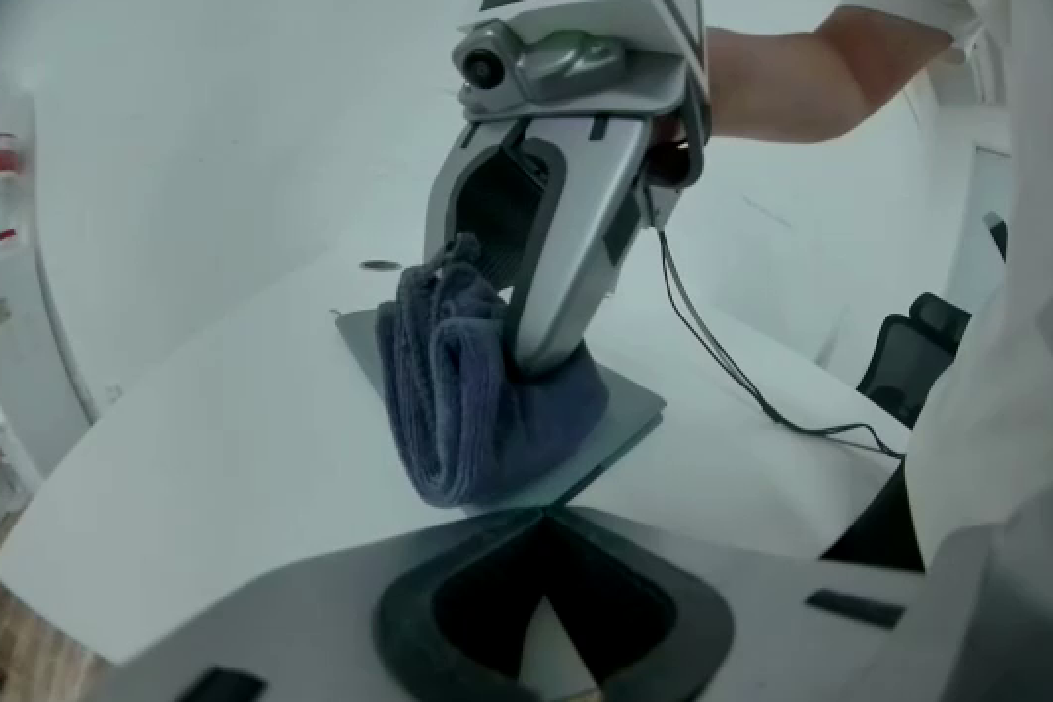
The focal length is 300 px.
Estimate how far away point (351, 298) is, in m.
0.285
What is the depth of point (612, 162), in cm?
8.5
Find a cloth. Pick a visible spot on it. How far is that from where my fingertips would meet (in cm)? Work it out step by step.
Where the fingertips would meet: at (560, 498), depth ≈ 11.0 cm
Cloth: at (480, 430), depth ≈ 8.6 cm
Forward = object depth − fingertip depth = 8.6 − 11.0 = -2.4 cm
Right of the fingertips ≈ -2.6 cm
Down from the fingertips ≈ -3.3 cm
Straight-line distance = √(forward² + right² + down²) = √((-2.4)² + (-2.6)² + (-3.3)²) = 4.8 cm
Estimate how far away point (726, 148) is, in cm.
56.6
